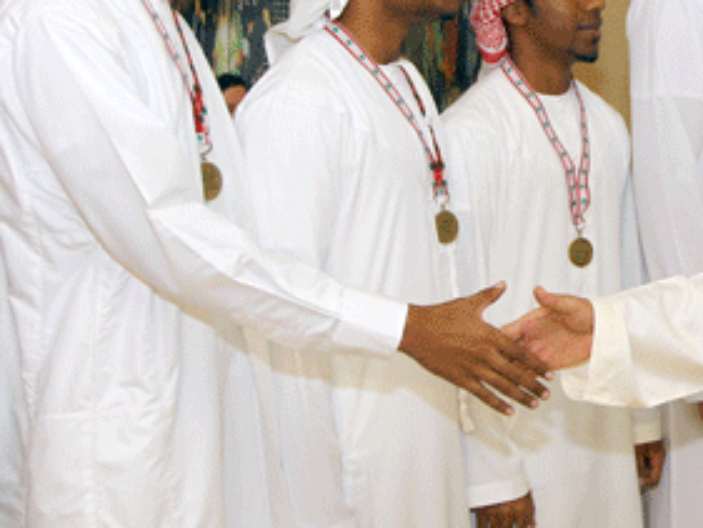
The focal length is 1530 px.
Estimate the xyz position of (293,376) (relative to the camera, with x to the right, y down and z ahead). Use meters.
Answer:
(-0.10, 0.20, 2.81)

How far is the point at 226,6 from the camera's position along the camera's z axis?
14.1ft

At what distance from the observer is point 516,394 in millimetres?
2640

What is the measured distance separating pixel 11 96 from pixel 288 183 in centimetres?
56

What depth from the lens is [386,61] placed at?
3.14 m

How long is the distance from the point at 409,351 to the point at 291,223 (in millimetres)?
399

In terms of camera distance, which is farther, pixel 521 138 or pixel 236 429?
pixel 521 138

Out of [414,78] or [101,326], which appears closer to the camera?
[101,326]

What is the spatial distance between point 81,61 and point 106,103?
0.08m

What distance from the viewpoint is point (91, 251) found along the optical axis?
8.20 ft

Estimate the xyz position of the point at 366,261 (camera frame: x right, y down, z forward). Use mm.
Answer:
(30, -5, 2927)

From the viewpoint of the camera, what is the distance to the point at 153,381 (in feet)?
8.10

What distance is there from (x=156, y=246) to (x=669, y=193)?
1.54m

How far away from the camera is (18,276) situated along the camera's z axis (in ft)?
8.32

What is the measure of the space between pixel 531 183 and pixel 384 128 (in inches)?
20.4

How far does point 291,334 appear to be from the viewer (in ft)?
8.35

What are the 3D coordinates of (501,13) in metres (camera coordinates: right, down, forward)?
(0.34, -0.57, 3.48)

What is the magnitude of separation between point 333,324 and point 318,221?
372 millimetres

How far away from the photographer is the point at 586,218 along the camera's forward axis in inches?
135

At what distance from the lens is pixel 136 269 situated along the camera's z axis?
244 centimetres
